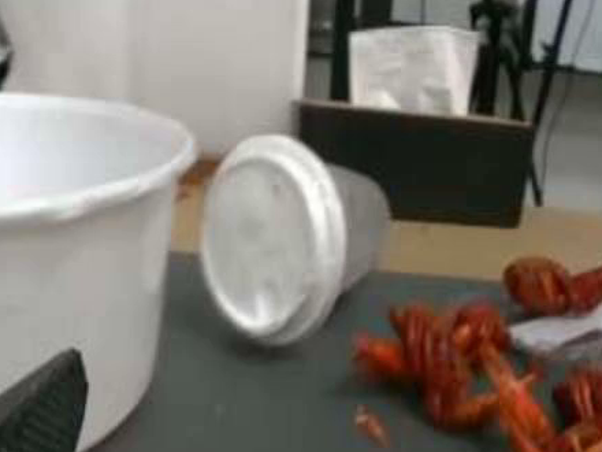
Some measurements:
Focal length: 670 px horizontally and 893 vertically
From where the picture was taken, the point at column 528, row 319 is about 44 cm away.
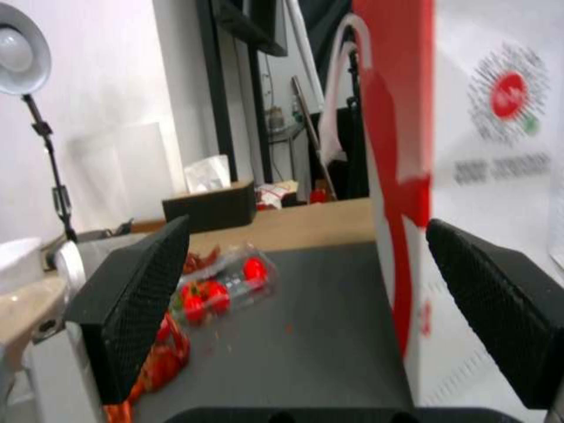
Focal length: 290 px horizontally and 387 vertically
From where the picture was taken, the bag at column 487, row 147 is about 18 cm away.
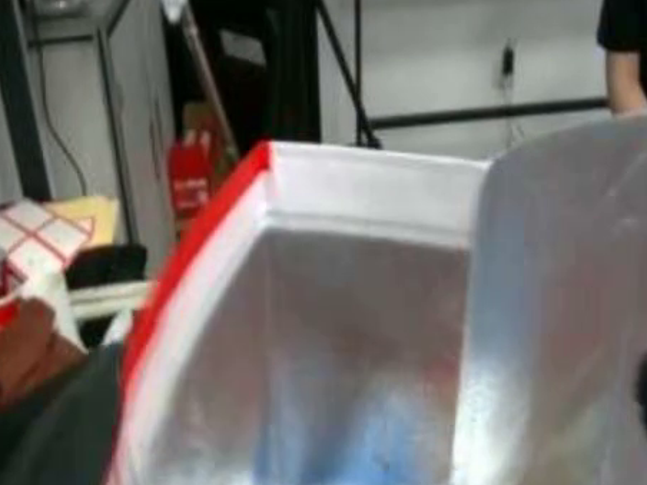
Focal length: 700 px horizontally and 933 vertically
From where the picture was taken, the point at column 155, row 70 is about 232 cm away.
